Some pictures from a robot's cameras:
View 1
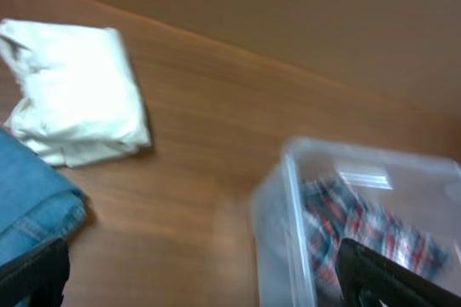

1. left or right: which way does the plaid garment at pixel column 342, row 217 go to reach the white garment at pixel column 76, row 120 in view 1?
left
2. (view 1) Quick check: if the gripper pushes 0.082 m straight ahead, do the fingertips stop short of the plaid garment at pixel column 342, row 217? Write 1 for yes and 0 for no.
1
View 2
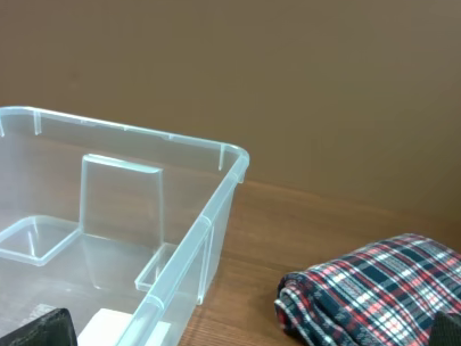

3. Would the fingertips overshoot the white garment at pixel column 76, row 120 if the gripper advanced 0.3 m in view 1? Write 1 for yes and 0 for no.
1
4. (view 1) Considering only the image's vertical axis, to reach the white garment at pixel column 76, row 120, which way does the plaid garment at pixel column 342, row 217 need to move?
up
